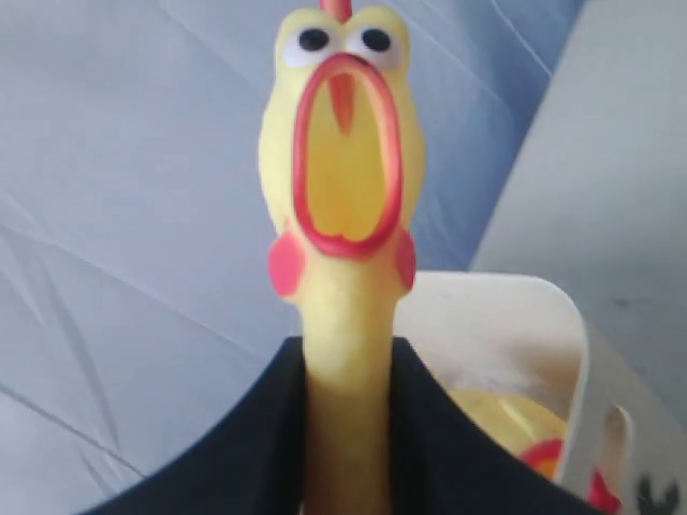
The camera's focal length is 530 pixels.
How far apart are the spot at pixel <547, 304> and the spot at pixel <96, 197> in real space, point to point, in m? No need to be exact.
0.41 m
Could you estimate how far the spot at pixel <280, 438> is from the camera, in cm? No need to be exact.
8 cm
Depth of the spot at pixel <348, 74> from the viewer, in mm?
105 mm
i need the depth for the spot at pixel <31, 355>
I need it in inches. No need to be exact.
19 in
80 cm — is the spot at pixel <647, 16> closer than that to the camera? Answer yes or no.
Yes
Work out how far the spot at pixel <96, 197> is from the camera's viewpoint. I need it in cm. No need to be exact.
51 cm
